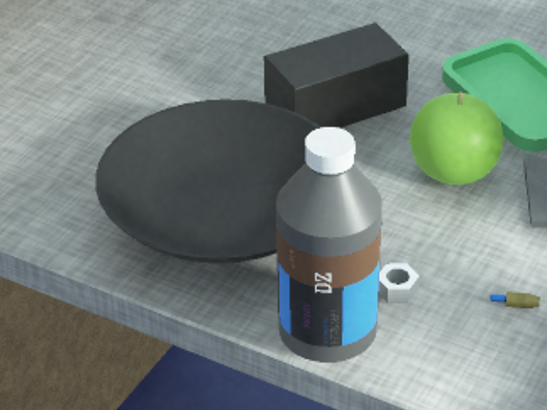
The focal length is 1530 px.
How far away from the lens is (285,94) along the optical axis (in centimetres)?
118.0

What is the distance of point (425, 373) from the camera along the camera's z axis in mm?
1004

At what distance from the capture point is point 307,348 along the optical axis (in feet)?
3.312

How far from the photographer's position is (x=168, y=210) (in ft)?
3.701

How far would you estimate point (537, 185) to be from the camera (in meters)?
1.141

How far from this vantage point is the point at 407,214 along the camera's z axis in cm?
112.8

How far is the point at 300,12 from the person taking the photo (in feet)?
4.375

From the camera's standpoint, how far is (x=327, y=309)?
982 mm

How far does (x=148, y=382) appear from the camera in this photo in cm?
192.0
